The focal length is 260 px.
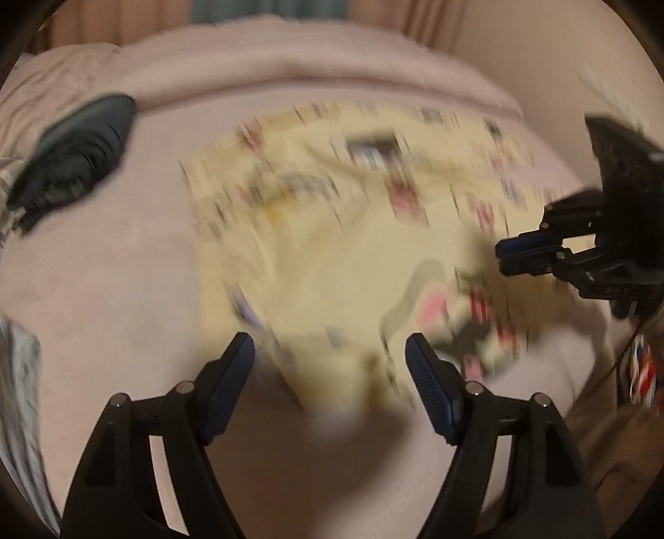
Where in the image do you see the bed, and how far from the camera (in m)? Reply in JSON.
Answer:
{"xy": [125, 270], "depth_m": 0.164}

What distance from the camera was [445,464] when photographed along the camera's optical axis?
12.4cm

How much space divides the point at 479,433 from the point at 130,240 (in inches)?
10.64

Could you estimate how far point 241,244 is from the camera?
0.605 ft

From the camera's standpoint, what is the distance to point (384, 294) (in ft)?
0.62

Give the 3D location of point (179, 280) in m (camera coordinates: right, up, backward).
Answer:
(-0.115, -0.006, -0.169)

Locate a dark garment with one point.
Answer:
(75,154)

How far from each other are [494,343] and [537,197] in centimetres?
34.0

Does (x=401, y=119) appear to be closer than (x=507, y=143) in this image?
Yes

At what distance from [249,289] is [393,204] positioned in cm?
16.1

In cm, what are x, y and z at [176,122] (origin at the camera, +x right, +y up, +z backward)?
(-24.8, 24.1, -30.1)

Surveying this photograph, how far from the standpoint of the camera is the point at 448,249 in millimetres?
225

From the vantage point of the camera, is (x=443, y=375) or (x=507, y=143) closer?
(x=443, y=375)

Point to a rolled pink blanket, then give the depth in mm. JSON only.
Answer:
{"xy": [311, 61], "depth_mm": 384}

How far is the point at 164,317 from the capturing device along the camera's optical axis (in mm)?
152

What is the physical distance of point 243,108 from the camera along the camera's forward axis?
0.33m

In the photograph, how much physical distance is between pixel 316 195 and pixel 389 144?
164 mm

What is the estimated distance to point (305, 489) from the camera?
0.11 m

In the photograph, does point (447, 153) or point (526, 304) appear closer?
point (526, 304)

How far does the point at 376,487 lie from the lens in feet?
0.38
